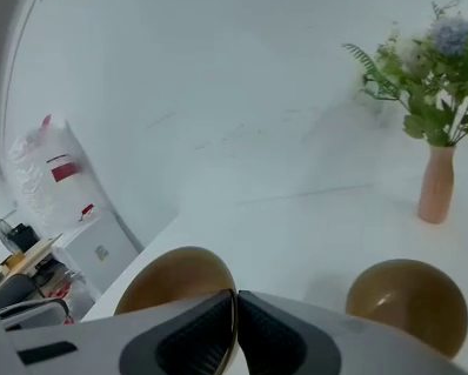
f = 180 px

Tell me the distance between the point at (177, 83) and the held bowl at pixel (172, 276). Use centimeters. 46.5
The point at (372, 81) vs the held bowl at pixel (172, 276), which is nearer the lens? held bowl at pixel (172, 276)
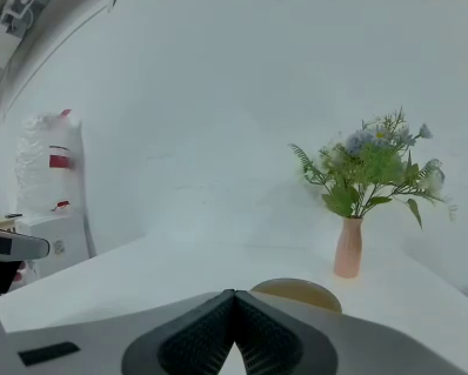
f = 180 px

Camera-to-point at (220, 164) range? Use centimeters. 56.5
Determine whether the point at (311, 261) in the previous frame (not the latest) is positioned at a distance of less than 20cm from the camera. No
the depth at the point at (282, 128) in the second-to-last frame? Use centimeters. 39.6
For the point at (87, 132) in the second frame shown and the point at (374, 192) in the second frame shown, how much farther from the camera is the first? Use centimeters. 46.2
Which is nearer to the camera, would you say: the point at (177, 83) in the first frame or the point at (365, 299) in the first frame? point at (365, 299) in the first frame
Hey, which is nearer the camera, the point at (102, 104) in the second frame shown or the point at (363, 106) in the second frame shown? point at (363, 106) in the second frame shown
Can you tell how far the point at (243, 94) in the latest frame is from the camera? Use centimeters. 54.5
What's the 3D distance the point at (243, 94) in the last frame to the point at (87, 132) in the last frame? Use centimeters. 79.6
